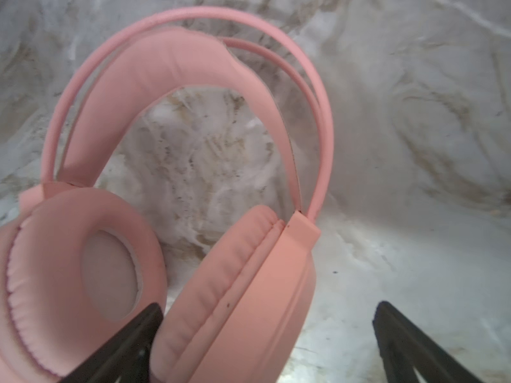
The along-axis distance from the fingertips to the pink headband works out to 5in.
Getting the TCP in line with the pink headband takes 1in left and 5in up.
The range from the camera to the pink headset is 3in.
Relative to the camera, the ear cup near (183, 337) sits at a depth of 3in.
With respect to the fingers, the pink headset is located on the left.
